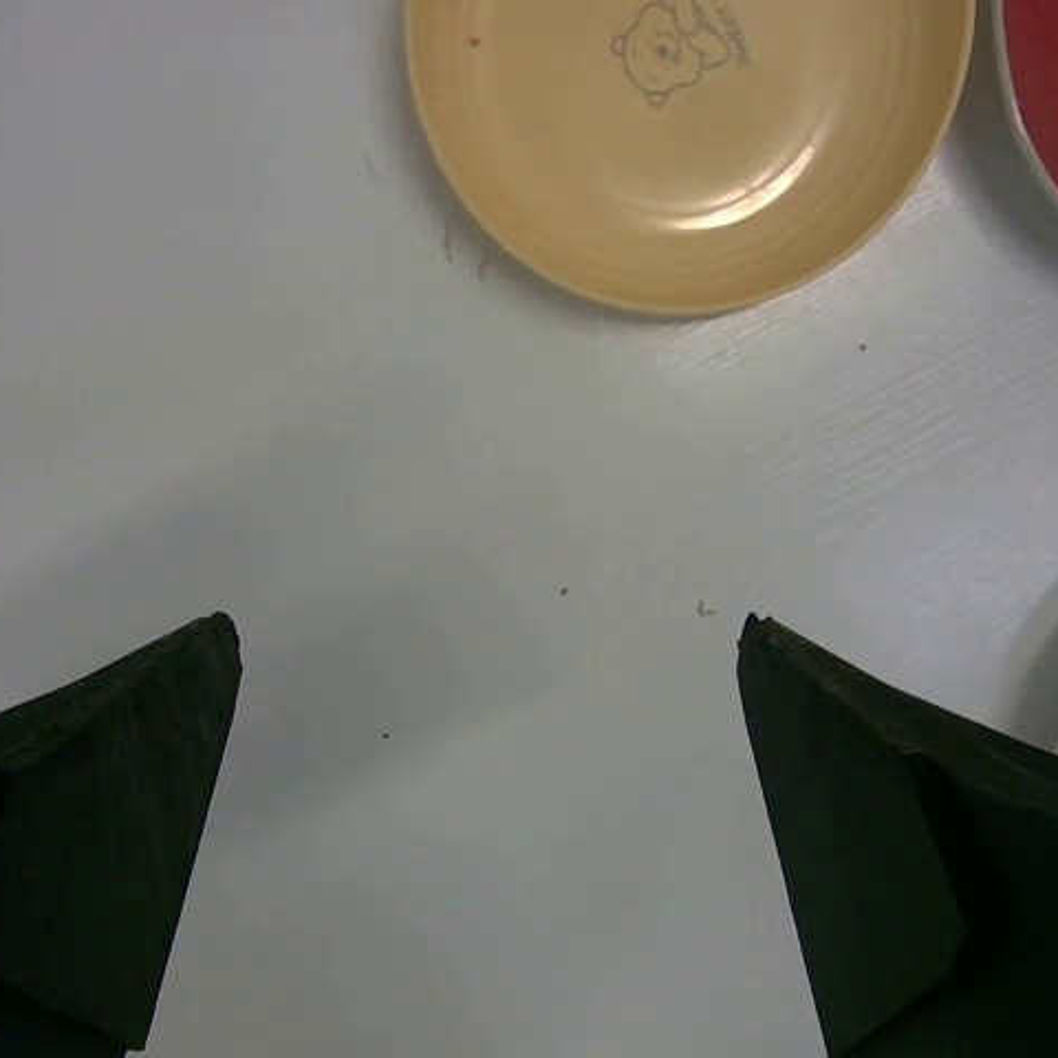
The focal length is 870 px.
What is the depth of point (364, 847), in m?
0.382
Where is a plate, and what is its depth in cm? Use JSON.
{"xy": [675, 155], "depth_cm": 32.6}
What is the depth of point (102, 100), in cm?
32.7
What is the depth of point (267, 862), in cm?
38.4
